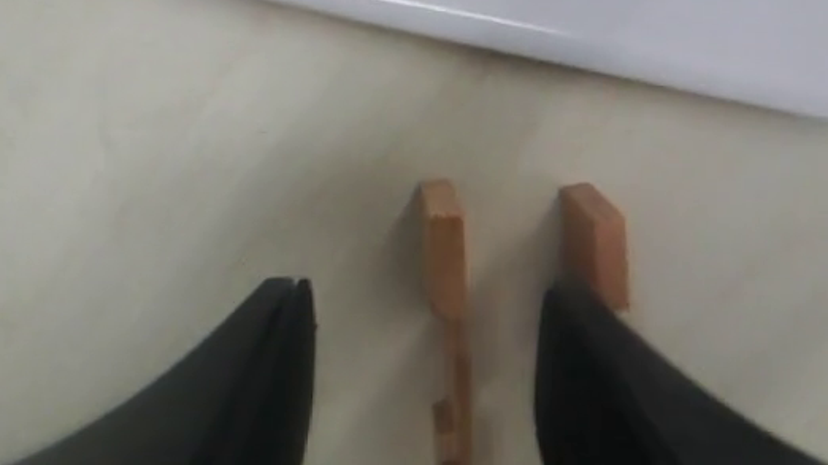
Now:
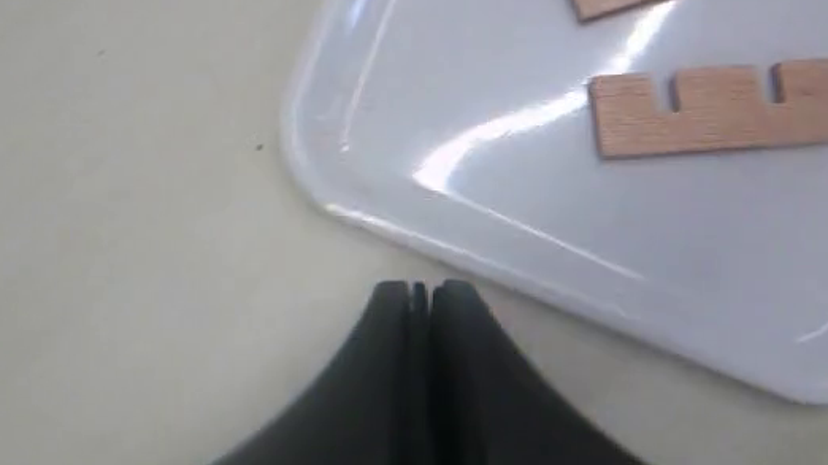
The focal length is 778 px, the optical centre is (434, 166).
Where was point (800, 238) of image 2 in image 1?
out of view
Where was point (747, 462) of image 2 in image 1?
[786, 215]
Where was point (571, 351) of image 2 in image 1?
[532, 113]
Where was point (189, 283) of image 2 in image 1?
out of view
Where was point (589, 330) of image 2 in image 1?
[555, 79]
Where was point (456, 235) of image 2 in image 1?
out of view
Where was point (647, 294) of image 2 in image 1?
[638, 9]
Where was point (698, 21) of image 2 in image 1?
out of view
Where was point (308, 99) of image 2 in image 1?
out of view
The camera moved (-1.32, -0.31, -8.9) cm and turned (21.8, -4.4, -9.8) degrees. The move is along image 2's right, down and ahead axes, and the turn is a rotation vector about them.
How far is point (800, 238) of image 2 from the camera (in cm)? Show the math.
In image 1: out of view, so can't triangulate
Depth by eye ≈ 24.4 cm
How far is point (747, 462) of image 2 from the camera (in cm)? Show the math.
In image 1: (786, 215)
Lens distortion: small
Without the rotation = (786, 215) rotated by (-21.8, 4.4, 9.8) degrees = (867, 623)
Parallax in y = 623 − 462 = 161 px
Pixels from centre = 623 − 166 = 457 px
Depth = (focal length × move down − pixels from centre × move ahead) / parallax = (778 × (-0.31) − 457 × (-8.9)) / 161 = (-241.18 − (-4067.3)) / 161 = 3826.12 / 161 = 23.8 cm
